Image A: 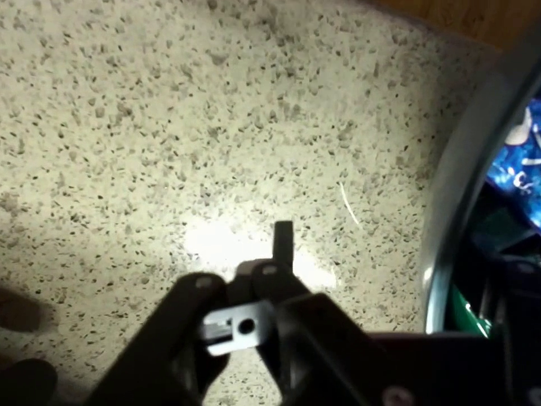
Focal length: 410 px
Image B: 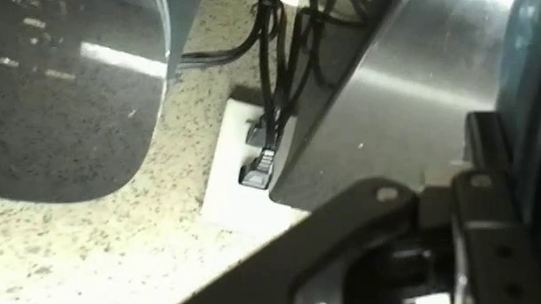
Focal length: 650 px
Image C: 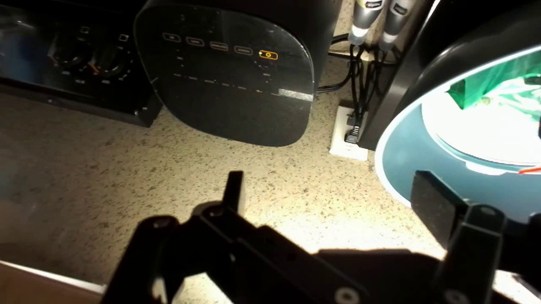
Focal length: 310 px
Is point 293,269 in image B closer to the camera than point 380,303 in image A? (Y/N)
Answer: Y
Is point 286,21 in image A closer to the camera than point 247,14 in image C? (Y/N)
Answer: Y
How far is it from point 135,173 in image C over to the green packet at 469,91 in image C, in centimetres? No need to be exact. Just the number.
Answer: 52
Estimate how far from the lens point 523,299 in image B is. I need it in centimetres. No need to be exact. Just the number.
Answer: 9
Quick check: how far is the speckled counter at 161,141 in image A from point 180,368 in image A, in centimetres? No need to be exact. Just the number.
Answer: 17
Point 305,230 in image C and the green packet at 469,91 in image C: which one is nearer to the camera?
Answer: green packet at 469,91 in image C
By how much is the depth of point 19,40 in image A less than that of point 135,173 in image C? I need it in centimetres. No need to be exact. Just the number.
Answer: 34
